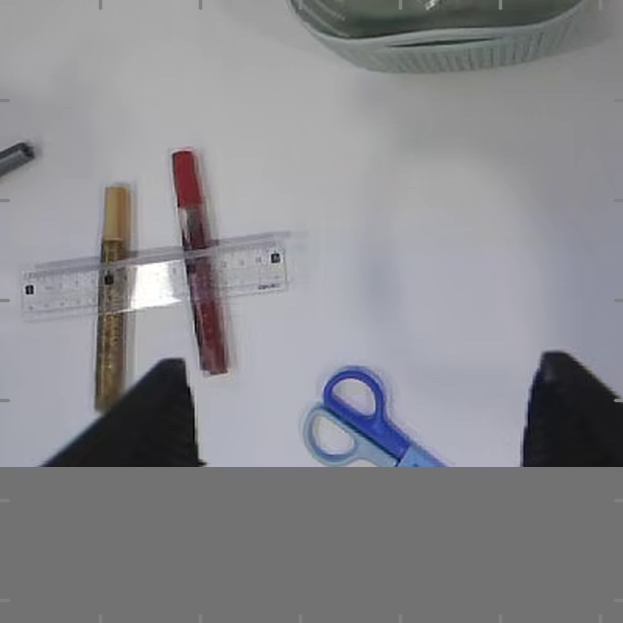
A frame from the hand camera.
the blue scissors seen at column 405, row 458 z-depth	15.9 inches
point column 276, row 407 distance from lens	17.0 inches
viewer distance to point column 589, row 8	16.1 inches
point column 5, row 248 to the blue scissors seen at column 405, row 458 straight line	10.9 inches
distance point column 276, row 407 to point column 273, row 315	2.0 inches
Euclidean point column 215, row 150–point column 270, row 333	4.5 inches
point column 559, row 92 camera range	16.1 inches
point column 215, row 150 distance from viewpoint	18.1 inches
